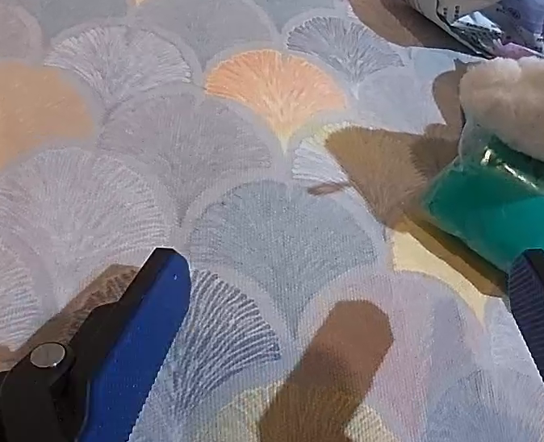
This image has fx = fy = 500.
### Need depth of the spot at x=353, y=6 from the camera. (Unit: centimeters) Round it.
It's 23 cm away.

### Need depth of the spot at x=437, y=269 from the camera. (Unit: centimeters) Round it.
It's 16 cm away.

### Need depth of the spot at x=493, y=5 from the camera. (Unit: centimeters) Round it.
It's 21 cm away.

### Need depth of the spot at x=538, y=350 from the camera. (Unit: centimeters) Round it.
It's 10 cm away.

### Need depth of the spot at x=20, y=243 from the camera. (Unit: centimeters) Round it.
It's 13 cm away.

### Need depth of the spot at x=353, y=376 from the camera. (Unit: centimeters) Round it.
It's 14 cm away.

